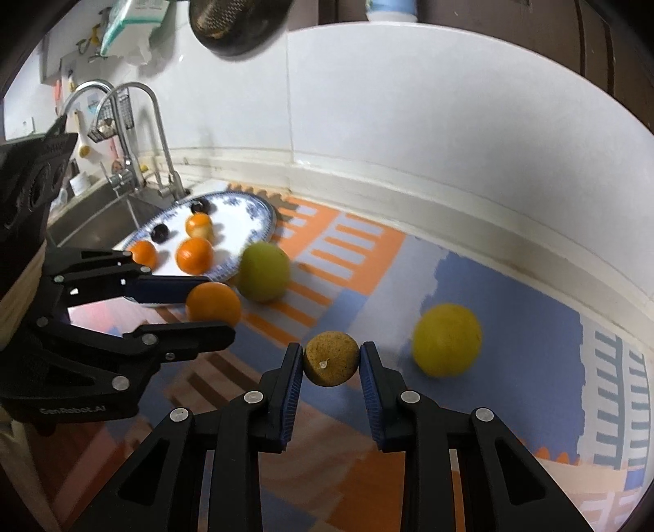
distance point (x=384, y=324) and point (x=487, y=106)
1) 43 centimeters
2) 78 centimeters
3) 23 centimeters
3
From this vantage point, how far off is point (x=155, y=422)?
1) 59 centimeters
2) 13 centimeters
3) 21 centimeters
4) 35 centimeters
2
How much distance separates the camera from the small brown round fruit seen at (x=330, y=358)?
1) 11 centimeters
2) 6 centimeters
1
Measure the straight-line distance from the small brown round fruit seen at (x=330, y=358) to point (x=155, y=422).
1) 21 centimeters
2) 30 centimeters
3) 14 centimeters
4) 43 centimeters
3
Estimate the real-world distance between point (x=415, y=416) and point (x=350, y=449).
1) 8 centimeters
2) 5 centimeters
1
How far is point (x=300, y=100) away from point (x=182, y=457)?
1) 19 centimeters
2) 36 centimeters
2
